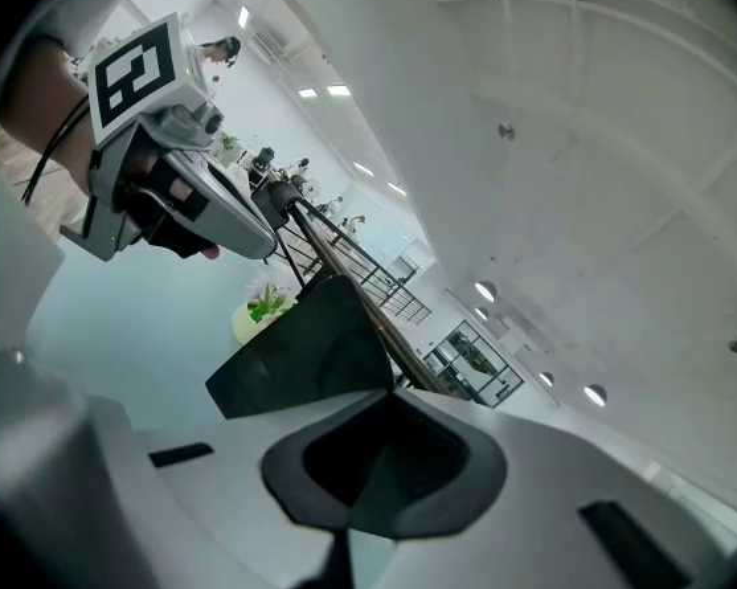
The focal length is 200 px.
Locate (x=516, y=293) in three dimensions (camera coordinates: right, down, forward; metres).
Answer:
(3.567, -0.026, 4.033)

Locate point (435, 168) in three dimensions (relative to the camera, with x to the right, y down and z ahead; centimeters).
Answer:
(95.2, -185.0, 250.3)

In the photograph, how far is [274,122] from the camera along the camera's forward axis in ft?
13.763

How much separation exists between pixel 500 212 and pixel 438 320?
4007 millimetres

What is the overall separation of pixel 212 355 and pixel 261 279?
238 mm

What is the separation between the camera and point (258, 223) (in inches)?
5.56

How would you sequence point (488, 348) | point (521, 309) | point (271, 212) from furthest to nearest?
1. point (488, 348)
2. point (521, 309)
3. point (271, 212)

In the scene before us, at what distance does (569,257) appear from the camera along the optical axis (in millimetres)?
2164

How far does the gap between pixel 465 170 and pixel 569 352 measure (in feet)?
16.399

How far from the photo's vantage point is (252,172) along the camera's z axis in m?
4.500

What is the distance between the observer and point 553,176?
5.279 ft

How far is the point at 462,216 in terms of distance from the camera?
341.9cm

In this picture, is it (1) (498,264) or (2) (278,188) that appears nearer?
(2) (278,188)

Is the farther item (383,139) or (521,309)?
(521,309)

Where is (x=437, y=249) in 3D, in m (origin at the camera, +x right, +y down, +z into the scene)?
(1.638, -1.087, 4.498)

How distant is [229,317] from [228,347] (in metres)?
0.110

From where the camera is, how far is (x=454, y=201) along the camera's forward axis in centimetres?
309.7

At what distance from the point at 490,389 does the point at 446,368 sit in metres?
1.555

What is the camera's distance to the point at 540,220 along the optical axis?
2.248 meters

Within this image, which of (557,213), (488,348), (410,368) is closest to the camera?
(410,368)

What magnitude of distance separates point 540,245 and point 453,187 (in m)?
1.787

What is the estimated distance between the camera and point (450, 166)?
244.6 centimetres
